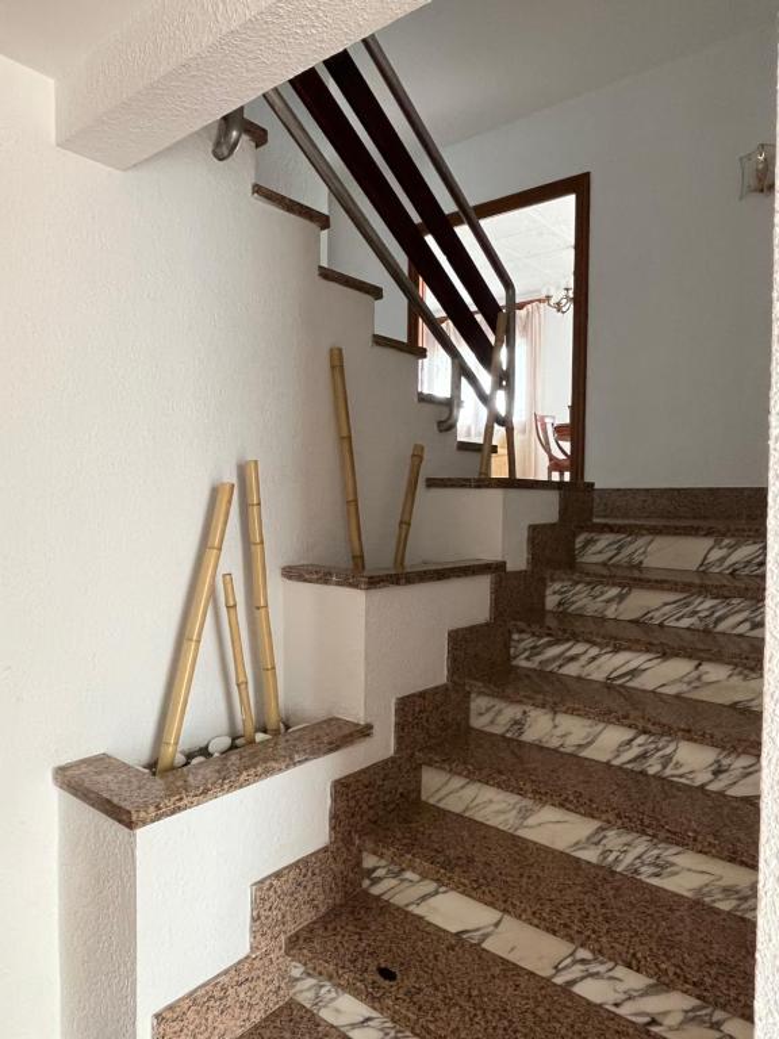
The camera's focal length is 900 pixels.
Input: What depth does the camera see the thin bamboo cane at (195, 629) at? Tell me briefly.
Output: About 2.19 meters.
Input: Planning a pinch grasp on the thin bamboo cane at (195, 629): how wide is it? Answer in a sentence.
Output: My estimate is 0.04 meters.
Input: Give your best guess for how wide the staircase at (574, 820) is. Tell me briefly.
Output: 0.93 meters, roughly.
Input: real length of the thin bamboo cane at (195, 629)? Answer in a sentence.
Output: It's about 0.73 meters long.
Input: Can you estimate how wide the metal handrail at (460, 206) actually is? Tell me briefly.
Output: 0.04 meters
